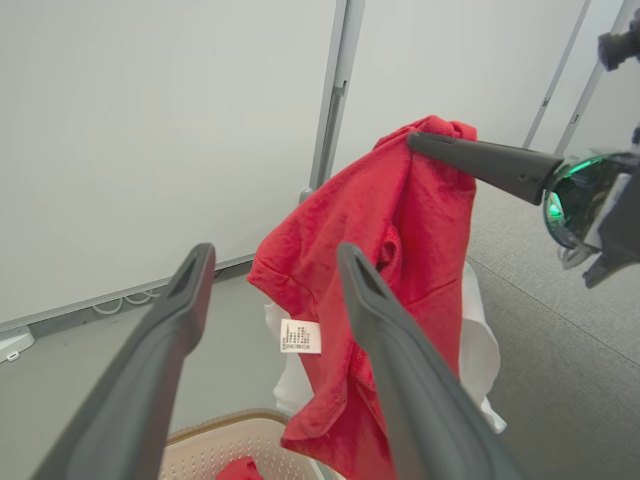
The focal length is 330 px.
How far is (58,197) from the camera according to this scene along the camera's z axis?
0.498 metres

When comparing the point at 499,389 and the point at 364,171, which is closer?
the point at 364,171

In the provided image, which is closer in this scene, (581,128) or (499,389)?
(499,389)

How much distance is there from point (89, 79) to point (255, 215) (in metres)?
0.429

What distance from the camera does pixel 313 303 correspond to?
247mm

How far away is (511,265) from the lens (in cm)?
45.4

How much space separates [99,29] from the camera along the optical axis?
424mm

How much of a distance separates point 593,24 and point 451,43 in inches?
29.21

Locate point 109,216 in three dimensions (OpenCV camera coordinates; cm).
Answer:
(-39.3, -4.4, 56.6)

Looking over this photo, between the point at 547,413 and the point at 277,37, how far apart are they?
70.7cm

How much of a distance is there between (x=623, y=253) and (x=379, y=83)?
2.588 feet

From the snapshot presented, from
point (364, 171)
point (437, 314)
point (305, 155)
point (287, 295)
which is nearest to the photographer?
point (437, 314)

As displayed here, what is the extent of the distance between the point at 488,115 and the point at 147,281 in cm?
121.3

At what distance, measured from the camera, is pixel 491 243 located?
1.604 feet

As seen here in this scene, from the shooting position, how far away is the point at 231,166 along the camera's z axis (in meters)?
0.675

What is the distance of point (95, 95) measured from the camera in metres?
0.463

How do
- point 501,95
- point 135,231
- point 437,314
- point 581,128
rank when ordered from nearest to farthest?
point 437,314 < point 135,231 < point 501,95 < point 581,128

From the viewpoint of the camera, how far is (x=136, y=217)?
60.1cm

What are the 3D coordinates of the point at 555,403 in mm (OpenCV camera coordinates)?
(264, 184, 387)

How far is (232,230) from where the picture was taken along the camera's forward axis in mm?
761

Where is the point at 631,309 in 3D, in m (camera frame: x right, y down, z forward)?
(0.350, 0.079, 0.390)

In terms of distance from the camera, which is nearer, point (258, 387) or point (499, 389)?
point (499, 389)

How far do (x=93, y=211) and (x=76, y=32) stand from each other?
0.945ft
